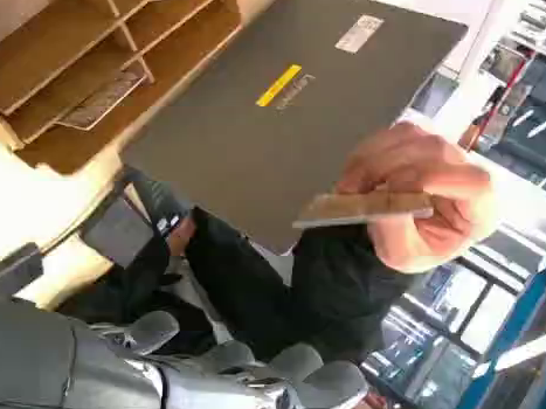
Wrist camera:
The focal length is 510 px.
The real-world distance between point (161, 222) and point (18, 33) is approximately 0.476 m.
From where the picture was taken, point (330, 168) is about 0.513 m away.
The distance from the camera to point (260, 136) comes out to 0.557 m.
